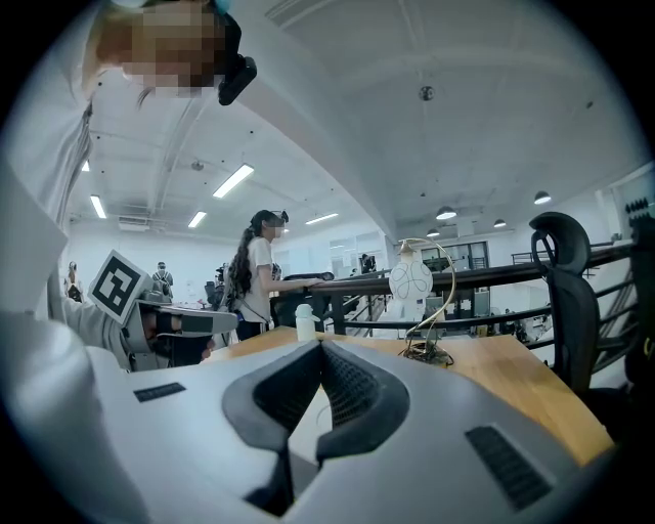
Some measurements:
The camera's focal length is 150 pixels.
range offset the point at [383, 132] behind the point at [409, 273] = 5.1 feet
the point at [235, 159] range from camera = 8.5 feet
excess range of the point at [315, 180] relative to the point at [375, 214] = 2.5 feet
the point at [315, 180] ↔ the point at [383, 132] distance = 6.8 feet
